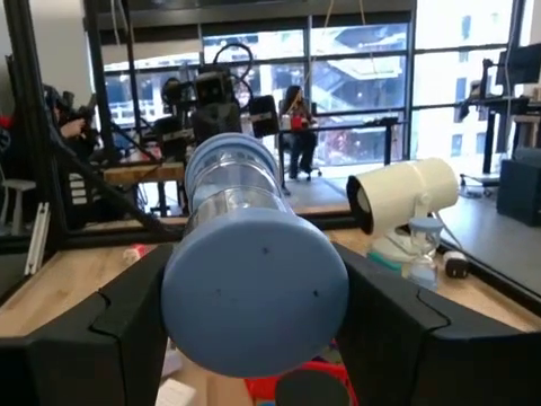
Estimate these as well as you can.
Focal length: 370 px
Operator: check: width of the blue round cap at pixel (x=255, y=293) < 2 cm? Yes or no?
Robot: No.
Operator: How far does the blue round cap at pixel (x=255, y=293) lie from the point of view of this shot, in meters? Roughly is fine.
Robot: 0.08
